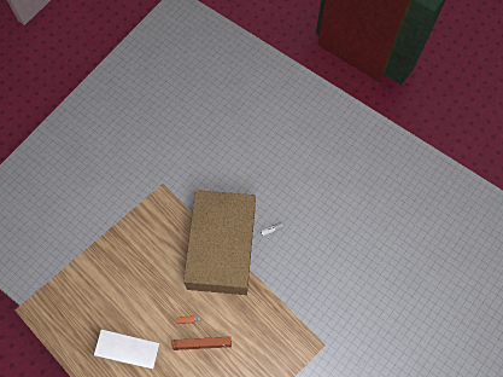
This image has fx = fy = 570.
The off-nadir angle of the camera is 23°.
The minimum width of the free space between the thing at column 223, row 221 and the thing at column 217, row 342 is 9.3 centimeters.
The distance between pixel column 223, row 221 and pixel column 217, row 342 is 24.1 centimeters.
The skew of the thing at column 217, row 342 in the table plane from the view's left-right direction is 3°.
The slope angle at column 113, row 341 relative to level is 16°.
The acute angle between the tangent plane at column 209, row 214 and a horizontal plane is 0°.
